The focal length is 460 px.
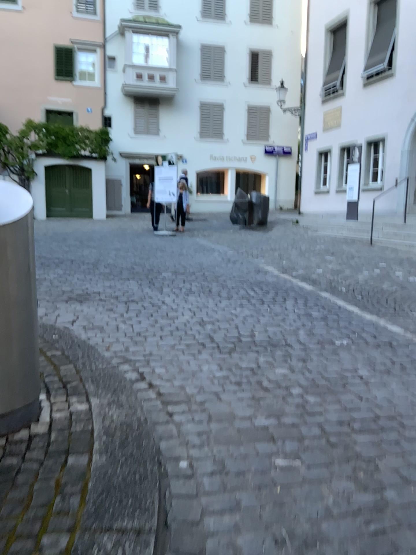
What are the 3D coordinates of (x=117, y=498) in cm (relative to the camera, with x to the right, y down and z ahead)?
(-34, 86, 173)

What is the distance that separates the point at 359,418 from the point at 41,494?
1.88 metres

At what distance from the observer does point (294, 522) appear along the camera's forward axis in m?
1.85

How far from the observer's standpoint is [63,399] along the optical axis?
2.51m

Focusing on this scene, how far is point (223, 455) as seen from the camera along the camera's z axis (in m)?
2.26

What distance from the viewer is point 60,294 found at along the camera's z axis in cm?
497

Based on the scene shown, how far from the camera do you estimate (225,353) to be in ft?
12.5

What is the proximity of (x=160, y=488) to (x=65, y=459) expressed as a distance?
0.44 m

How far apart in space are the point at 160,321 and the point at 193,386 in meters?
1.51

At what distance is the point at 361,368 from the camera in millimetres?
3635

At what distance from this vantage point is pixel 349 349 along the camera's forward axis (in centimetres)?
409

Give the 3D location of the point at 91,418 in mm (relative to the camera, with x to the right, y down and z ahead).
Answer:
(-591, 747, 2326)

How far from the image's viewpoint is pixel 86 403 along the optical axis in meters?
2.49

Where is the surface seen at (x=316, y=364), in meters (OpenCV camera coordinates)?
(0.87, 0.74, 3.66)

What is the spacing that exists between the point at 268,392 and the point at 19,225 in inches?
74.8

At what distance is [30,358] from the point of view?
2195mm

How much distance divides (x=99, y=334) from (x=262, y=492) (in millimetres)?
2254

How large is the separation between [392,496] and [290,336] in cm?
230
